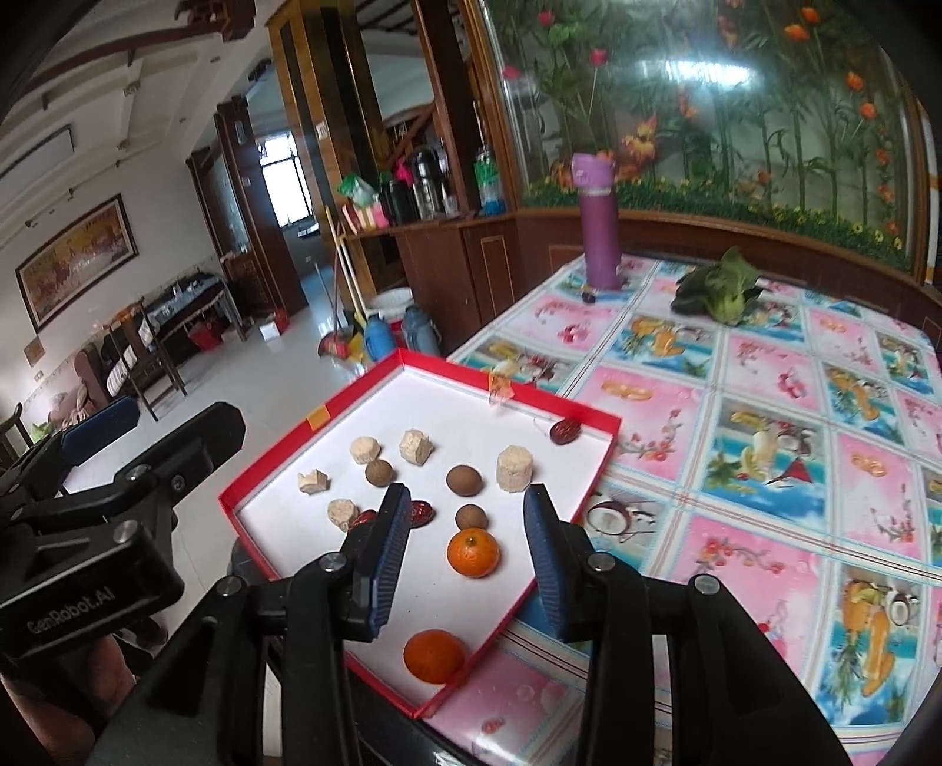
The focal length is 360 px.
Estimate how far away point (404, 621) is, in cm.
19.6
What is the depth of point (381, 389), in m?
0.40
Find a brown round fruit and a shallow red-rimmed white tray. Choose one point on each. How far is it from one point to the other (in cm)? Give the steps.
Brown round fruit: pixel (463, 479), depth ≈ 26.3 cm
Shallow red-rimmed white tray: pixel (430, 395), depth ≈ 38.1 cm
Offset across the image ≈ 7.3 cm
Depth offset = 38.1 - 26.3 = 11.8 cm
Distance = √(offset across the image² + depth offset²) = √(7.3² + 11.8²) = 13.9 cm
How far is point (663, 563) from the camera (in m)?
0.20
